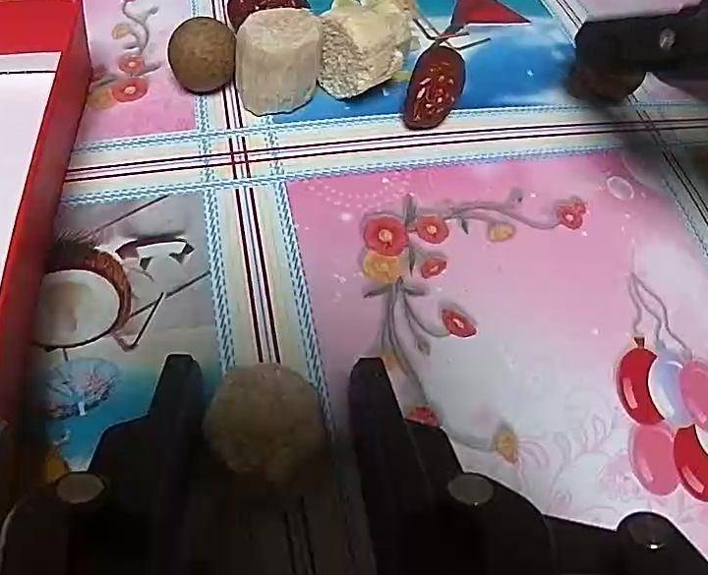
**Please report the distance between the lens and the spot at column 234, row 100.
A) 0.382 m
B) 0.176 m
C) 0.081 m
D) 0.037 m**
B)

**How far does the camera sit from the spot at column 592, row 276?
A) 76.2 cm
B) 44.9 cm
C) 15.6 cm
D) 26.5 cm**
C)

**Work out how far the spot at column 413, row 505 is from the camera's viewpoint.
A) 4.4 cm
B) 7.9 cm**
B)

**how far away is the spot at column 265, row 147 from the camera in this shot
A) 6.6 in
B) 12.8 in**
A)

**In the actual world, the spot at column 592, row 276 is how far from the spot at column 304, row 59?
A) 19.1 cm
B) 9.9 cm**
B)

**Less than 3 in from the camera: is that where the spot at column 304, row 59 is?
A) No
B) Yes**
A)

